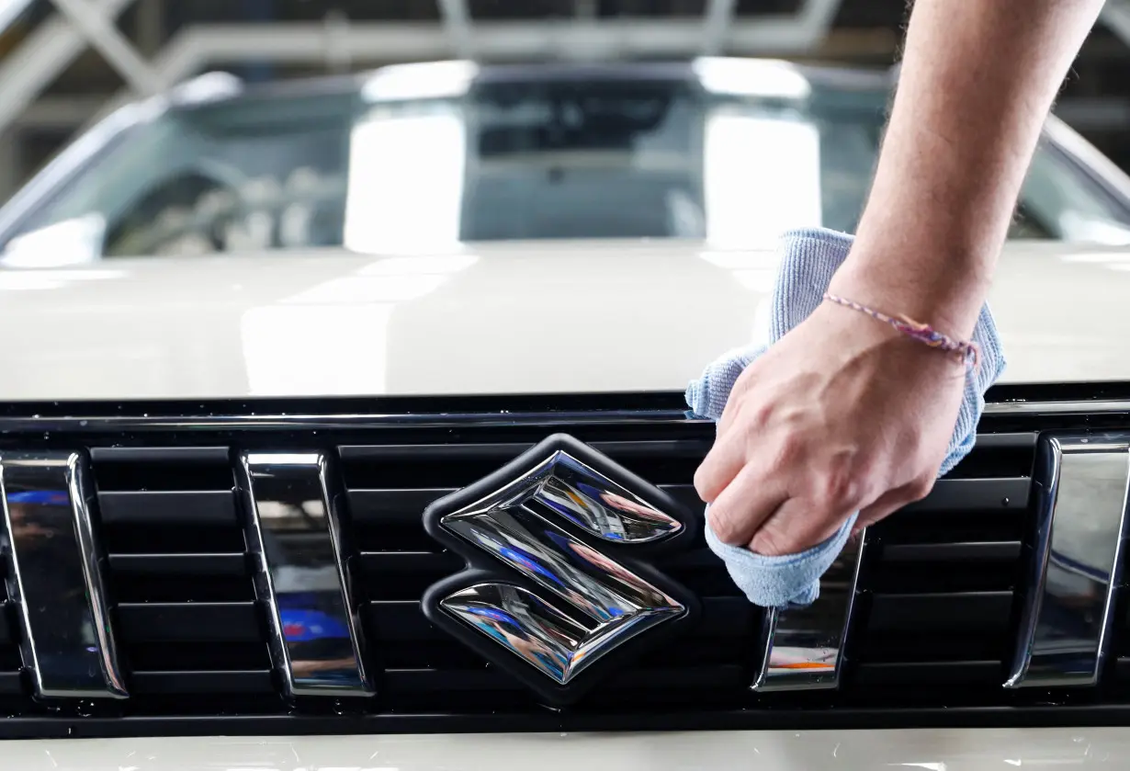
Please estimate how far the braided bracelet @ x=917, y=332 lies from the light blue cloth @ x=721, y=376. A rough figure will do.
That's roughly 10 cm.
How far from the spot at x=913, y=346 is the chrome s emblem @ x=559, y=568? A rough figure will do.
Roughly 24 cm.
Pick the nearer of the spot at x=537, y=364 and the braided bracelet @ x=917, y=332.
The braided bracelet @ x=917, y=332 is nearer the lens.
